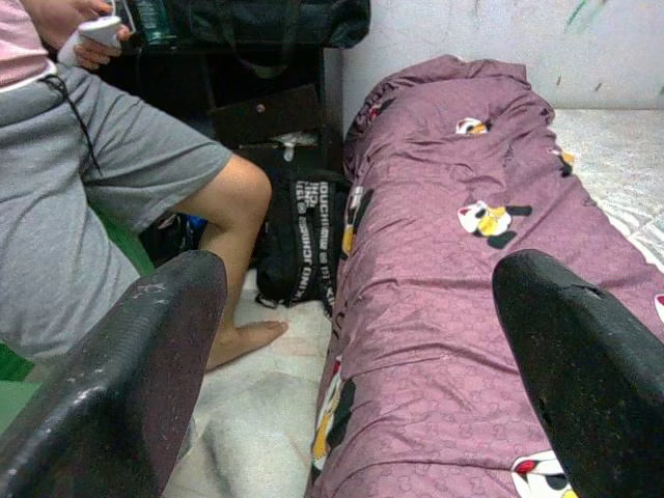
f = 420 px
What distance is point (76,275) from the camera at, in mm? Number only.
466
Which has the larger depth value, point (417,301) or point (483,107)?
point (483,107)
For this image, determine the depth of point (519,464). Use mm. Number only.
397
